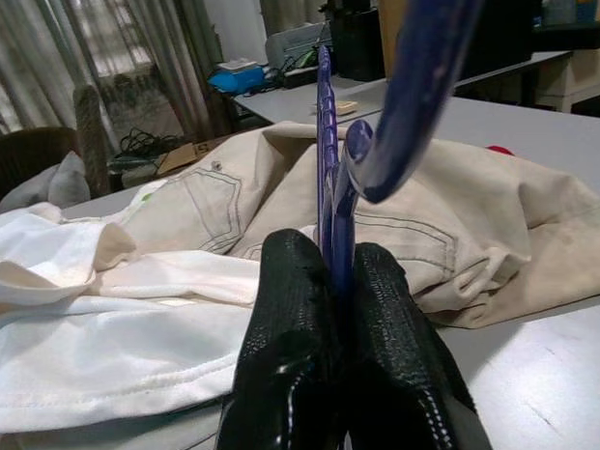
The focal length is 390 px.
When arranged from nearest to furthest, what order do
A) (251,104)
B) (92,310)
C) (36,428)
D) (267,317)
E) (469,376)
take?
(267,317), (36,428), (92,310), (469,376), (251,104)

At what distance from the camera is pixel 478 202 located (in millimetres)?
261

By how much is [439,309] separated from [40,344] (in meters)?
0.19

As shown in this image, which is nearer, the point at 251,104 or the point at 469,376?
the point at 469,376

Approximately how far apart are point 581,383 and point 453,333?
0.07 m

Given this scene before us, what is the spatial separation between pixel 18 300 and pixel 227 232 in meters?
0.13

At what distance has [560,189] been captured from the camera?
0.878ft

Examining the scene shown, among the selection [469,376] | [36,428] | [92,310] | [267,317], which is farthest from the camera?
[469,376]

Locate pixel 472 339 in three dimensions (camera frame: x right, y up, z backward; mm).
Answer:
(109, -72, -242)

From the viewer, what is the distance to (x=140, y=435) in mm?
161

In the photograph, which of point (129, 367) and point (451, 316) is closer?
point (129, 367)

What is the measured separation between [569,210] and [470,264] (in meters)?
0.11

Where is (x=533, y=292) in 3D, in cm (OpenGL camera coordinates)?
(14.8, -4.3, -24.4)

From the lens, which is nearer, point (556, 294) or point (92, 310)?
point (92, 310)

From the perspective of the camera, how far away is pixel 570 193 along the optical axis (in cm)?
27.0

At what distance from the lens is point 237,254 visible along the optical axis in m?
0.26

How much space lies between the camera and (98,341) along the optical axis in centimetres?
15.9

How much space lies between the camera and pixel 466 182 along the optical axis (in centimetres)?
27.0

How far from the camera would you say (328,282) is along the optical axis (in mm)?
73

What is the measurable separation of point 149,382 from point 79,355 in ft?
0.10

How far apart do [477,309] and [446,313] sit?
18mm

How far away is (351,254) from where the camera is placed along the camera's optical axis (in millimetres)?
79

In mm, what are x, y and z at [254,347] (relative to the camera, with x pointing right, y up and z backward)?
(-7, -19, -60)
